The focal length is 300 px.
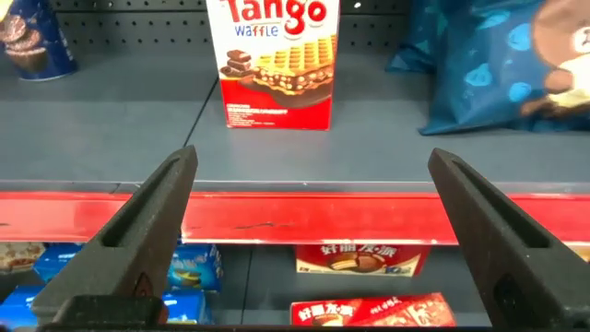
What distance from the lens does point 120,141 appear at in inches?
11.12

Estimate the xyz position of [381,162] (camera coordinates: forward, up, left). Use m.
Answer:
(0.258, 0.003, -0.073)

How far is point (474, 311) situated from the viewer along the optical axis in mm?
580

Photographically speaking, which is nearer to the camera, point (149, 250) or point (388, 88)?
point (149, 250)

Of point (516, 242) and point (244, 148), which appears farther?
point (244, 148)

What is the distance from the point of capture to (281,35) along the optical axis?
0.884 ft

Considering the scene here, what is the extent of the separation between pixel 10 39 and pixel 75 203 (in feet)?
0.862

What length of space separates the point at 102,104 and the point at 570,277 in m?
0.401

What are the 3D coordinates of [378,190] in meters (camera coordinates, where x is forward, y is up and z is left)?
(0.238, -0.019, -0.065)

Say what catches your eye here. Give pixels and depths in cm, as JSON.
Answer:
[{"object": "chip can", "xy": [38, 41], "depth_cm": 35.4}]

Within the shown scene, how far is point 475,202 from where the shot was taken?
0.302 feet

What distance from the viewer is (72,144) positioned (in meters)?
0.278

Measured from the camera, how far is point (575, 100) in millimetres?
250

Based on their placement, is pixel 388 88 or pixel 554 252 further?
pixel 388 88

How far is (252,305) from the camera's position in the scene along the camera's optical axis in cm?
58.1

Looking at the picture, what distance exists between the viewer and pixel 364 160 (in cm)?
26.1

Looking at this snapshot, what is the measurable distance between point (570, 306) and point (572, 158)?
0.270 m
